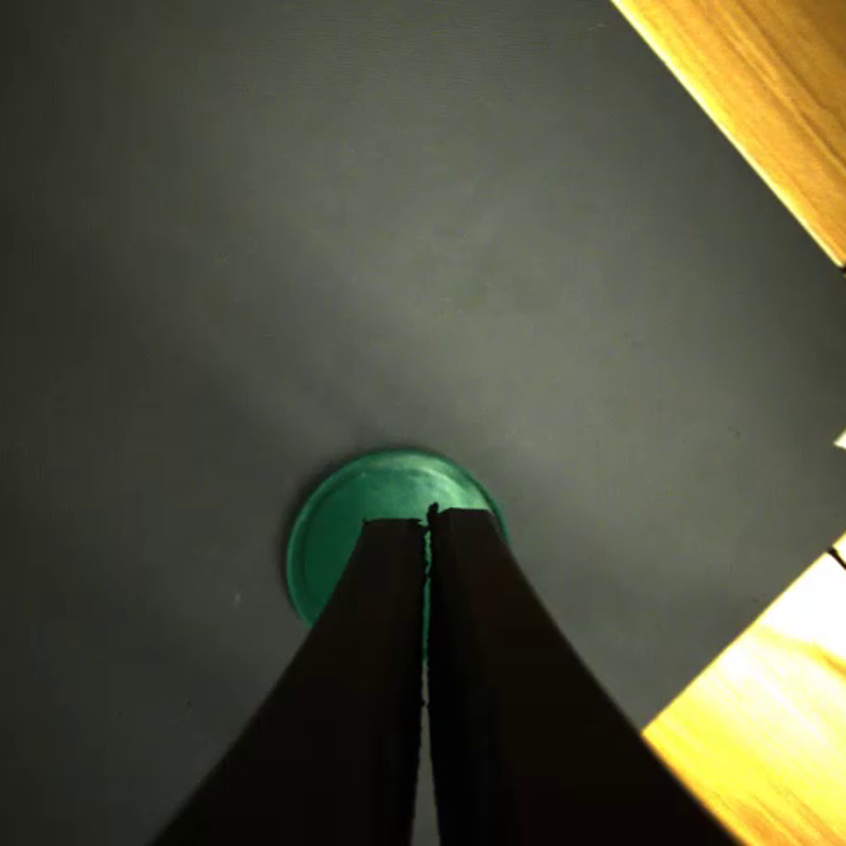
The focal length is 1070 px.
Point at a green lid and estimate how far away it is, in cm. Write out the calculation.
Location: (319, 529)
Endpoints: (285, 569), (458, 467)
Size in the image = sqrt((458 - 285)^2 + (569 - 467)^2) = 201 px
True size: about 6.8 cm
Distance from the camera = focal length * true size / size in the image = 1070 * 6.8 / 201 = 36.2 cm
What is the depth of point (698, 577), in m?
0.39
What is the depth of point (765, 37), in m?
0.36
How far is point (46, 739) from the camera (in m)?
0.36
